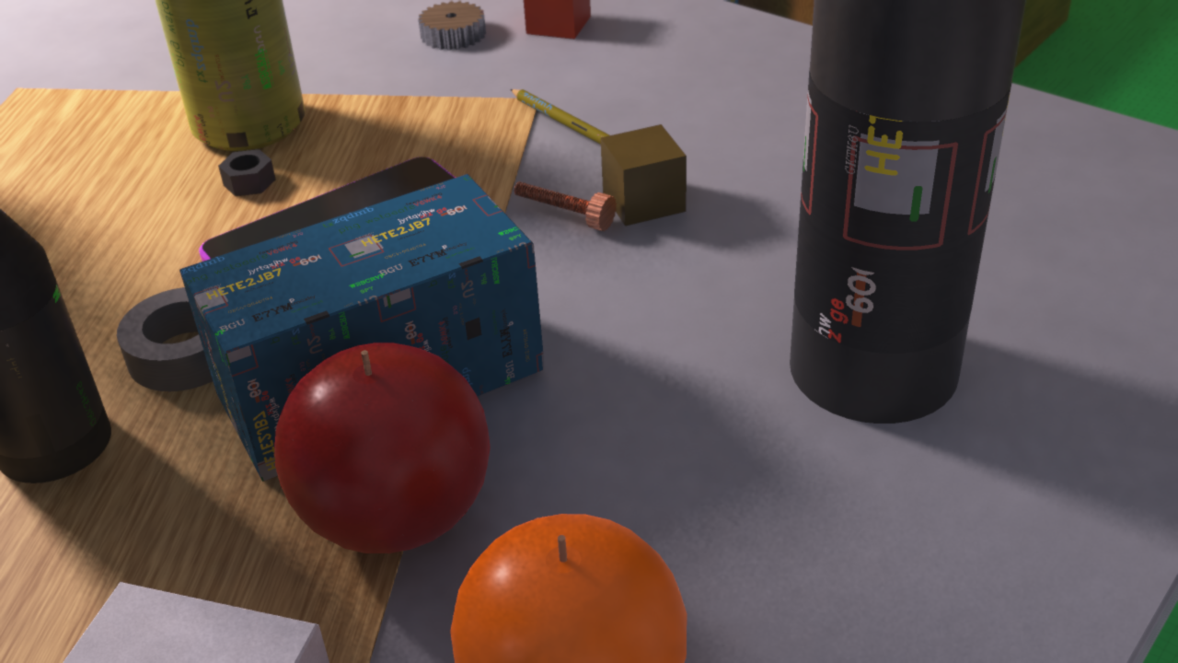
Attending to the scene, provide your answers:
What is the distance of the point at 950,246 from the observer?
1.683 ft

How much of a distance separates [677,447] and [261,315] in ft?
0.600

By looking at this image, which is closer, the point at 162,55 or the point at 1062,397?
the point at 1062,397

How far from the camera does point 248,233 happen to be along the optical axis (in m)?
0.688

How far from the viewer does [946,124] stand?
47.5 cm

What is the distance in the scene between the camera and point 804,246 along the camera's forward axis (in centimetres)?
54.4

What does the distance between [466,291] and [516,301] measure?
2.7 centimetres

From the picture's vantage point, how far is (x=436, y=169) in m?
0.728

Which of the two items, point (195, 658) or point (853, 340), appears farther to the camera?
point (853, 340)

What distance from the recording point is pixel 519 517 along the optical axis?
0.536 meters

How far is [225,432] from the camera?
0.581 m

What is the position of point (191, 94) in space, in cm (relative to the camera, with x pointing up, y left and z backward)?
(13.5, 22.7, -74.6)

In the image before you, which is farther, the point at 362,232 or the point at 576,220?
the point at 576,220

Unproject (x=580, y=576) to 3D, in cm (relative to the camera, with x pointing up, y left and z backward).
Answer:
(-7.8, 0.3, -41.6)

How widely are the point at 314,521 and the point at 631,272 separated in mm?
236

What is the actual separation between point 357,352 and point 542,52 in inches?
15.80

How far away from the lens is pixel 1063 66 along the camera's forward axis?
8.202 ft
